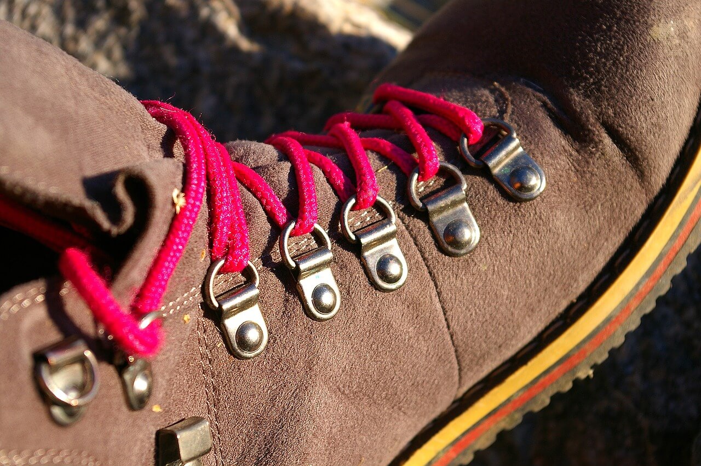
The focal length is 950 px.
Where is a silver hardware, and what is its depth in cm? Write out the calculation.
Pixel: (313, 275)
Opposite edges: (293, 220), (327, 320)
Size in the image = sqrt((327 - 293)^2 + (320 - 220)^2) = 106 px
Physical size ≈ 2.4 cm
Depth = focal length * physical size / size in the image = 950 * 2.4 / 106 = 21.5 cm
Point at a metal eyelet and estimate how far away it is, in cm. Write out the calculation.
Pixel: (378, 247)
Opposite edges: (354, 195), (397, 288)
Size in the image = sqrt((397 - 354)^2 + (288 - 195)^2) = 102 px
Physical size ≈ 2.4 cm
Depth = focal length * physical size / size in the image = 950 * 2.4 / 102 = 22.4 cm
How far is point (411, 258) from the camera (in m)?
0.227
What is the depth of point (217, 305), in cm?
20.4
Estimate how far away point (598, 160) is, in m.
0.243
